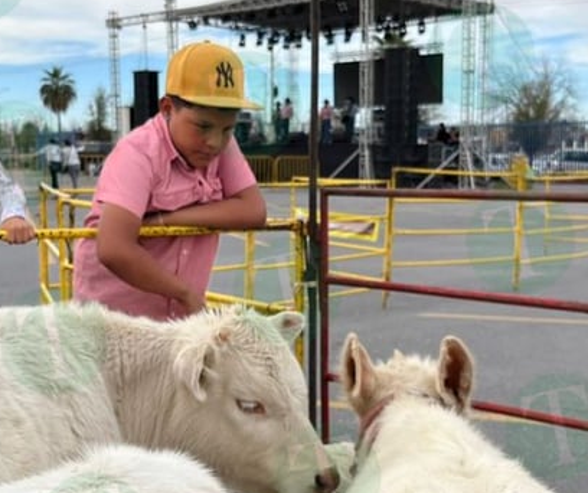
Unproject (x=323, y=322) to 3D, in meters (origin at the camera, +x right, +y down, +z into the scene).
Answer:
(0.16, 0.42, 4.72)

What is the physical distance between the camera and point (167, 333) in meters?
3.11

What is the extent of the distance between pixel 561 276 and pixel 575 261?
1.76 metres

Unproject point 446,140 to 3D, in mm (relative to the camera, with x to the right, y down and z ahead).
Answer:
(5480, -3799, 31317)

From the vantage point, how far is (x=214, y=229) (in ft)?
12.6

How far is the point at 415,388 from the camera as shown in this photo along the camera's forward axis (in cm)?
313

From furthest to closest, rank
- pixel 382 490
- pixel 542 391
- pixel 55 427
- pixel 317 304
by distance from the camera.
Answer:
pixel 542 391, pixel 317 304, pixel 55 427, pixel 382 490

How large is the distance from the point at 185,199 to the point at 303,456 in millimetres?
1316

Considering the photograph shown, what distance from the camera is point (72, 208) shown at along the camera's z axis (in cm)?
699

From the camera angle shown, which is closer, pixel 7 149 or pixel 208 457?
pixel 208 457

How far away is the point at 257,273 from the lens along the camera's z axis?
12.7m

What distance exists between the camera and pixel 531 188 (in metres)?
22.2

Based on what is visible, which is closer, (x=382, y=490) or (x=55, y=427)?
(x=382, y=490)

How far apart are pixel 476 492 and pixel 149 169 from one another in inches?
82.4

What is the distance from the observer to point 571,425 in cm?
412

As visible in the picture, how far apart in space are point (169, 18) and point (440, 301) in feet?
17.8

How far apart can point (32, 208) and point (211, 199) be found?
1924cm

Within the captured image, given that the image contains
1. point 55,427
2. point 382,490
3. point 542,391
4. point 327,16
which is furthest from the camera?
point 327,16

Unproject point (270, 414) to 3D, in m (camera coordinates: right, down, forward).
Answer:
(-0.08, 0.59, 2.99)

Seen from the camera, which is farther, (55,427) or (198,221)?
(198,221)

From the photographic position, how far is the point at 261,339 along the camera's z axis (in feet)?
9.98

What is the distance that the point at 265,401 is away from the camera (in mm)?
2987

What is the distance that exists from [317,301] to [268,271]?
8099 millimetres
